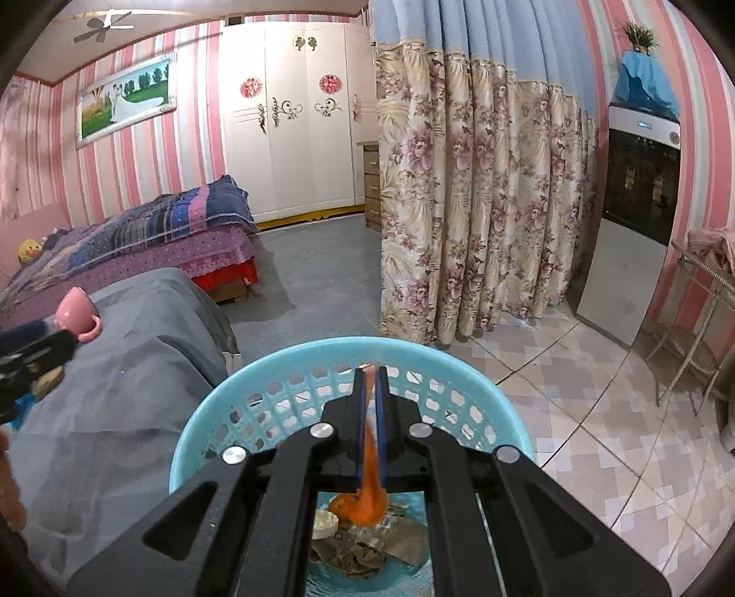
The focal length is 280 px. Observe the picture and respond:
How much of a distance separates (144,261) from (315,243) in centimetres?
130.2

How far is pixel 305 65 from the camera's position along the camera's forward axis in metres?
1.92

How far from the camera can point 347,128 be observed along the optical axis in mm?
2405

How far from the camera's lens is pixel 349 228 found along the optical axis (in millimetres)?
2401

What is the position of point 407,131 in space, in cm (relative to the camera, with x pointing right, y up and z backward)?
(9.4, 40.5, -58.3)

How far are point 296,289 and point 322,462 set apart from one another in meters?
1.45

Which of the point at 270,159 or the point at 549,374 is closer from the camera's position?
the point at 549,374

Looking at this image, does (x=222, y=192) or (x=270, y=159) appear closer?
(x=222, y=192)

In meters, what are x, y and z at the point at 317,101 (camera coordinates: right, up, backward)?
(-0.481, 1.888, -2.152)

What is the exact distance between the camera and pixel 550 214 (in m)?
0.83

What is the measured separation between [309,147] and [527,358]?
2.46 m

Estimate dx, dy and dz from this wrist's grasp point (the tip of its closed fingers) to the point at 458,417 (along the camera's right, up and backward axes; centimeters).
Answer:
(8.0, -6.7, -10.0)

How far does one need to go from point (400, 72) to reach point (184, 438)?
0.79 m

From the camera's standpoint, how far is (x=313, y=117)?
2217mm

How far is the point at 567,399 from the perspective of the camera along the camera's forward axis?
0.72 metres

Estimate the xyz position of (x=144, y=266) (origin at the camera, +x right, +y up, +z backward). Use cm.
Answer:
(-101.5, 16.1, -98.5)

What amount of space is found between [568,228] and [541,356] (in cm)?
50.9

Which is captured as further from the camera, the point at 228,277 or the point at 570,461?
the point at 228,277

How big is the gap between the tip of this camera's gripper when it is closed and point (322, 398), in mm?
169

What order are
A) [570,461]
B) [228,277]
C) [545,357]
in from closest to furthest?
[570,461]
[545,357]
[228,277]

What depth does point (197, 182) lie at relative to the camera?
2.48 m

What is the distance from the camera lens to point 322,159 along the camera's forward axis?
8.060 ft

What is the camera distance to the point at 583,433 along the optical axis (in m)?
0.60

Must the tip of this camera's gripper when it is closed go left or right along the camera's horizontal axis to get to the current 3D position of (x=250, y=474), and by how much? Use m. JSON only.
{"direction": "left", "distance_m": 0.032}

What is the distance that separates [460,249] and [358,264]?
0.98 m

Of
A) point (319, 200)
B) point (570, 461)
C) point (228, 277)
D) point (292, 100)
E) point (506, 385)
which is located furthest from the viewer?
point (319, 200)

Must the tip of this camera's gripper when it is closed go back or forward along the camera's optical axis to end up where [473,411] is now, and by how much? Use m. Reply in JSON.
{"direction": "forward", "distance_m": 0.096}
